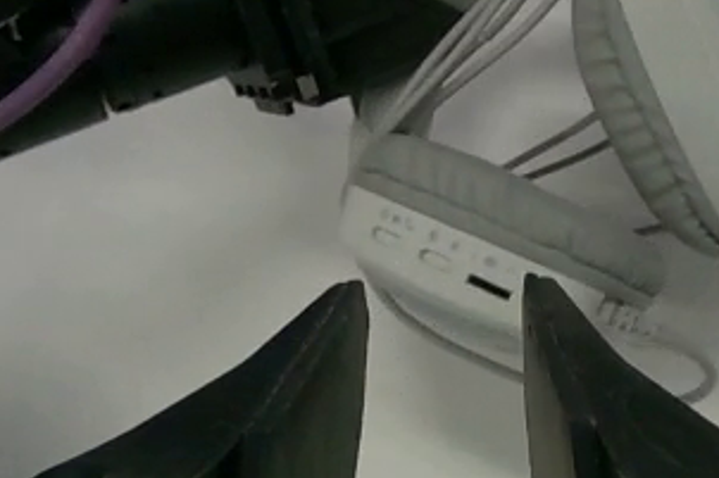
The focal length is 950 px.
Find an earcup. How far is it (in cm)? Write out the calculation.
Location: (453, 186)
Edges: (367, 150), (662, 278)
Apparent size = √((662 - 367)² + (278 - 150)²) = 322 px
True size ≈ 10.1 cm
Depth = focal length · true size / apparent size = 950 · 10.1 / 322 = 29.8 cm
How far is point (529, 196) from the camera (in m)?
0.28
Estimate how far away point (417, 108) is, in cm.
33.4
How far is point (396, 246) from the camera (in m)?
0.29
